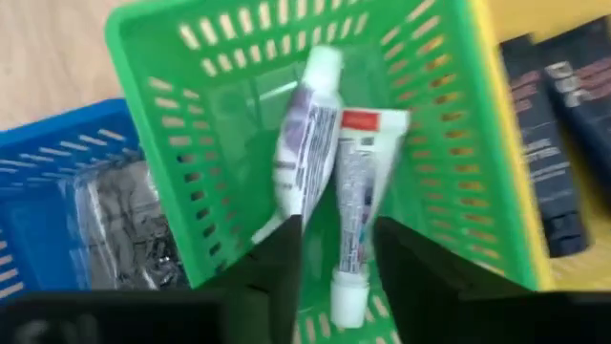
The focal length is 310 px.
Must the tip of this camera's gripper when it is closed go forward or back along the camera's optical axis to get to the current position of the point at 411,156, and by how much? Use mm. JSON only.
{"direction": "forward", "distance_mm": 44}

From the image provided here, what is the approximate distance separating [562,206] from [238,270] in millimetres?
152

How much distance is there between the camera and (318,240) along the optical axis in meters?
0.153

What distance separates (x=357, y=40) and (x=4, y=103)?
178 mm

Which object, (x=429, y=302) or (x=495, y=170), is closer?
(x=429, y=302)

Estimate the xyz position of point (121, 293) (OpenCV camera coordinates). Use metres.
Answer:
(-0.021, 0.014, 0.035)

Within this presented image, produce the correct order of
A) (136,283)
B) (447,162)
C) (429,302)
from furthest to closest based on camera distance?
(136,283)
(447,162)
(429,302)

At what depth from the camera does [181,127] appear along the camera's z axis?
0.361 feet

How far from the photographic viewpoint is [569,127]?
0.476ft

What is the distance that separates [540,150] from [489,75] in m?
0.060

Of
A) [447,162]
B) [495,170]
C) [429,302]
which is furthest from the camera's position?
[447,162]

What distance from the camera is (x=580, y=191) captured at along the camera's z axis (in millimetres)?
155

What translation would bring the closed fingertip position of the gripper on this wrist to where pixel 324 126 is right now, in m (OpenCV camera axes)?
(-0.004, -0.037, 0.009)

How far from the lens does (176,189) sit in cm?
9.6

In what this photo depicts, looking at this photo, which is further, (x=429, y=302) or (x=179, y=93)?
(x=179, y=93)

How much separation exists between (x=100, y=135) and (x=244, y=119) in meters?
0.059

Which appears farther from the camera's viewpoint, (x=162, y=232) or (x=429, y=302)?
(x=162, y=232)

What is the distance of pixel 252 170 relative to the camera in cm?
14.9

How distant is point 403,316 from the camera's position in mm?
82

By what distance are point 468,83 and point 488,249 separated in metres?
0.068

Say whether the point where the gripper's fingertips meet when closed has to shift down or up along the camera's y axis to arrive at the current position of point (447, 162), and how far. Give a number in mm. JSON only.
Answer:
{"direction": "up", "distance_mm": 23}

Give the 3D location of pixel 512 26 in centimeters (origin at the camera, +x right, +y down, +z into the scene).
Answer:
(10.9, -7.8, 16.2)

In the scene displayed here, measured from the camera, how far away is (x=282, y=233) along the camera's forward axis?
0.088m

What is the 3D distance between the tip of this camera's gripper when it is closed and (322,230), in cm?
4.5

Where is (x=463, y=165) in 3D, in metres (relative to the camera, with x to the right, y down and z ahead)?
(0.064, -0.003, 0.125)

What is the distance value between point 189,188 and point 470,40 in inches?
4.21

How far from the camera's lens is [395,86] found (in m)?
0.148
